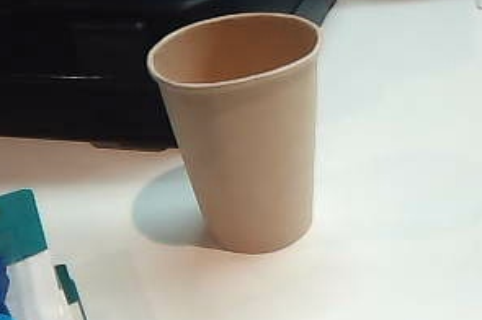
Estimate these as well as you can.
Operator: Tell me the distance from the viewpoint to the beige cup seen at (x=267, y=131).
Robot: Around 0.31m.
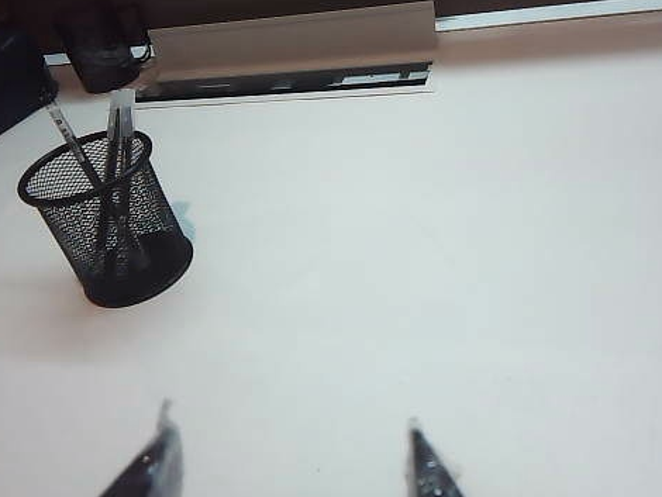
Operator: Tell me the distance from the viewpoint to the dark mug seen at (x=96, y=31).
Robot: Around 0.79m.
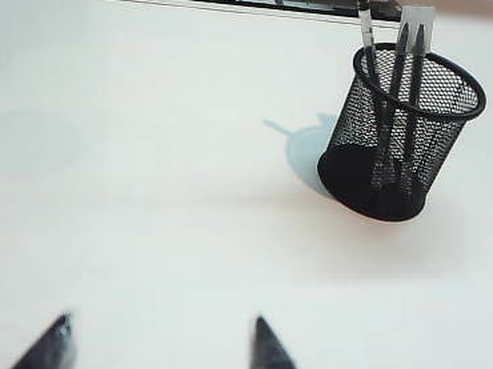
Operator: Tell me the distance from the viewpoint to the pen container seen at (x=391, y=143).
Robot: Around 0.40m.
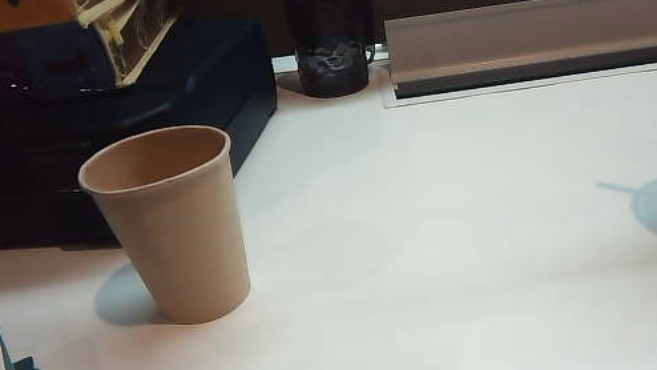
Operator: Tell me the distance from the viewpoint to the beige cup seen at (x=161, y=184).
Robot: Around 0.29m.
